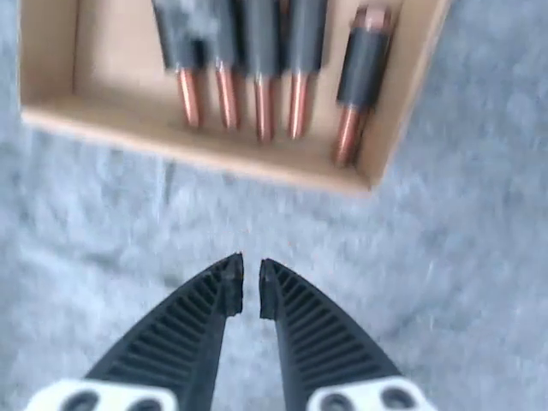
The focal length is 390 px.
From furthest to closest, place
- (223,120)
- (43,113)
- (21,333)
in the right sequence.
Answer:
(21,333) > (223,120) > (43,113)

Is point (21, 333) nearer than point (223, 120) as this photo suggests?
No

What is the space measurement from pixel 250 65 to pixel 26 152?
13.1cm

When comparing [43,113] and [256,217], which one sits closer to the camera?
[43,113]

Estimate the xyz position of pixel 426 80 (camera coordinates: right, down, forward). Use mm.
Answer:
(74, -64, 198)

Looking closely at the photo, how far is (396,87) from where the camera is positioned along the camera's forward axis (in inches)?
6.90

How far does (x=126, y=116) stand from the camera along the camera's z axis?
0.630 ft

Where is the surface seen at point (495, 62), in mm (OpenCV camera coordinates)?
(108, -73, 196)

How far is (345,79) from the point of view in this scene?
0.606ft

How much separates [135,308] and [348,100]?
0.171m

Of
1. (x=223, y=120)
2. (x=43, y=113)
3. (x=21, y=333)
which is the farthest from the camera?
(x=21, y=333)

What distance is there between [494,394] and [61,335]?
27.8cm

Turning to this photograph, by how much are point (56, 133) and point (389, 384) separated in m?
0.205

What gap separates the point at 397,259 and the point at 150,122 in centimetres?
15.5

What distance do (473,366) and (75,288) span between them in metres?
0.249

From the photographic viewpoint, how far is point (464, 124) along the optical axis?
0.669ft

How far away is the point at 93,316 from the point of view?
23.4 centimetres

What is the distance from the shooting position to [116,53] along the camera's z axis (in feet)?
0.641

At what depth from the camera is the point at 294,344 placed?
9.4 cm

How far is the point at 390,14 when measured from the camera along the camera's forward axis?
0.183 meters

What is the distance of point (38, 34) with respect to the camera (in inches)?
6.37

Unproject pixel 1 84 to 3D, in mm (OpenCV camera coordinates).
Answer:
(-148, -64, 202)
